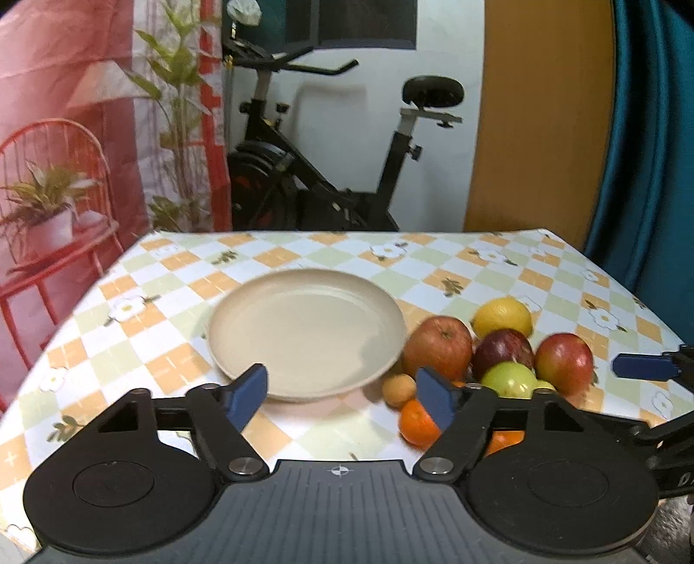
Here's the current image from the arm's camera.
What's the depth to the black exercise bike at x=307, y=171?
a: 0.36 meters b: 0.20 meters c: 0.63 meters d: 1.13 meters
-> d
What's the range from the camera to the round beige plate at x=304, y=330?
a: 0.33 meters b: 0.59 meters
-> a
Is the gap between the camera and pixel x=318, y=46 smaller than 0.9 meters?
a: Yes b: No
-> b
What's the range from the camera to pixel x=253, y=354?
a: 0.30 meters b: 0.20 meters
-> a
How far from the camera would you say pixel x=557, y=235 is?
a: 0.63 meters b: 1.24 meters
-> a
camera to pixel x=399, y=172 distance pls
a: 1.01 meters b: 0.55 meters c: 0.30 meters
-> a
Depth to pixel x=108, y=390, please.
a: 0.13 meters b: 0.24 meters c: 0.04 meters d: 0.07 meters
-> b
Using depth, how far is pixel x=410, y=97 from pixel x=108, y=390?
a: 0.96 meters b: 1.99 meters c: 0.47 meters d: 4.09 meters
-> a
